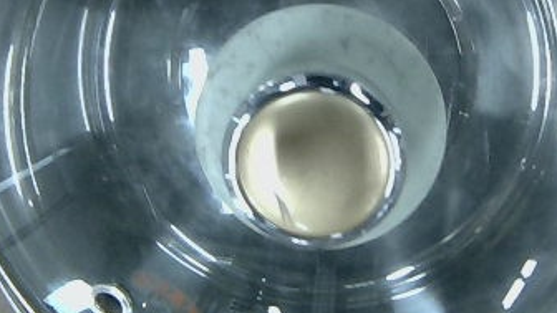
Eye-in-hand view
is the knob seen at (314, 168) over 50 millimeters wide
yes
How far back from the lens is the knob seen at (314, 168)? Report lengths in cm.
I'd say 18.3 centimeters.
